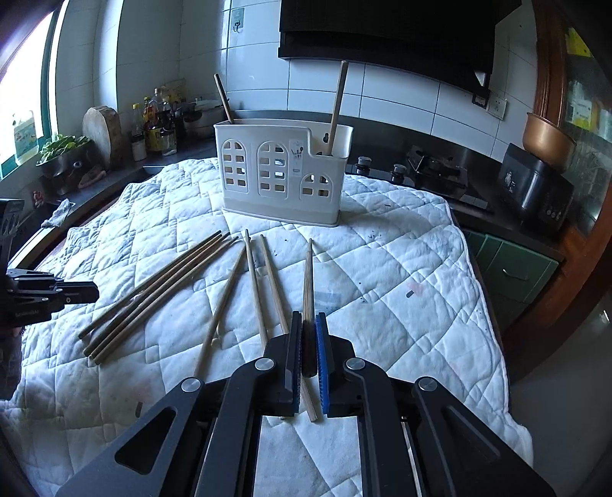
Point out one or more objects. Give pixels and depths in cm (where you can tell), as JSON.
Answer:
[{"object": "copper pot", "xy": [547, 133]}, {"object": "gas hob", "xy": [432, 168], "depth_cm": 66.7}, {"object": "cutting board", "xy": [103, 133]}, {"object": "black appliance", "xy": [536, 187]}]

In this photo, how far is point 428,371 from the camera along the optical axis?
17.9 centimetres

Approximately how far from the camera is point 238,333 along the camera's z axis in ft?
0.673

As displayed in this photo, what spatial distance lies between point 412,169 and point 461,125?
43.3 cm

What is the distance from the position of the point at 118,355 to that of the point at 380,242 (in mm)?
356

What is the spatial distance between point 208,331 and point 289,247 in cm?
15.0

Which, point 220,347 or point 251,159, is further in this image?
point 251,159

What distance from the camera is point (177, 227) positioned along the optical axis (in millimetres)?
330

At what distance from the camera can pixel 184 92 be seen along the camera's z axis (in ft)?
3.035

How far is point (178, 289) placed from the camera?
23.6 cm

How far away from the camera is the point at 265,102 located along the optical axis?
3.046 feet

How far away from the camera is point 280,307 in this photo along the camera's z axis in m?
0.228

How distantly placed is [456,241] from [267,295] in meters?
0.310

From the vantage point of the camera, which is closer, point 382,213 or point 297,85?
point 382,213

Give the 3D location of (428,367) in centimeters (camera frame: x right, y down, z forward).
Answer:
(11.5, 10.0, 18.2)

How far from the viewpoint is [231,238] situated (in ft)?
1.026

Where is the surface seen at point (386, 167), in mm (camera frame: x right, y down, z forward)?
(266, -303, 695)
